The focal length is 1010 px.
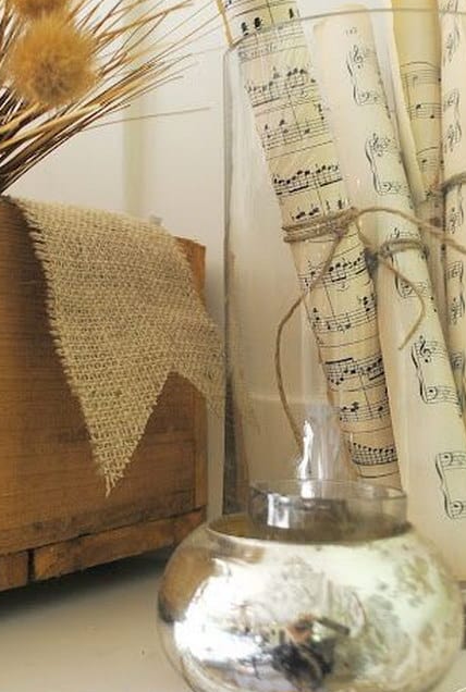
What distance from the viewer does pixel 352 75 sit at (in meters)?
0.54

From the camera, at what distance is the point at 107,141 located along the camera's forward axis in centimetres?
82

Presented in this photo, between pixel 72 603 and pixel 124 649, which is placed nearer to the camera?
pixel 124 649

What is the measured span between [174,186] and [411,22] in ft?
0.89

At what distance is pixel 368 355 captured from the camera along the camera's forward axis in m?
0.52

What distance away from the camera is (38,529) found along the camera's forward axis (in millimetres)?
581

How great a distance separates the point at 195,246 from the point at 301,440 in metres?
0.23

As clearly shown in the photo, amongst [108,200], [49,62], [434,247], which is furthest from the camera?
[108,200]

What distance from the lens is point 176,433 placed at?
0.70 meters

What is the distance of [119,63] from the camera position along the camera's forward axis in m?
0.56

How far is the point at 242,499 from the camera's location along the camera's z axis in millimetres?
554

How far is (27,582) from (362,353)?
0.75 feet

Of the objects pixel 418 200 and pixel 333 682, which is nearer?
pixel 333 682

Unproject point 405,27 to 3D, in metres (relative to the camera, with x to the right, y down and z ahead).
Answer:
(0.10, -0.18, 0.56)

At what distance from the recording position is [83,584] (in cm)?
68

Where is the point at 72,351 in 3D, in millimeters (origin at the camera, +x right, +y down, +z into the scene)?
(-86, 3, 547)

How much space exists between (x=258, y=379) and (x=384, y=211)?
116mm

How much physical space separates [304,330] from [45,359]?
154mm

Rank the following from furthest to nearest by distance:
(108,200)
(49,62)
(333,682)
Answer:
(108,200), (49,62), (333,682)

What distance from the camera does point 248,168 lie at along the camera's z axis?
22.1 inches

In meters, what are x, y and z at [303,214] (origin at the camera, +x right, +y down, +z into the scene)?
(0.04, -0.07, 0.53)

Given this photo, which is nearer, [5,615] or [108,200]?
[5,615]

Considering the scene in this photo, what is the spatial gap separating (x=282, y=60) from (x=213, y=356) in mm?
195
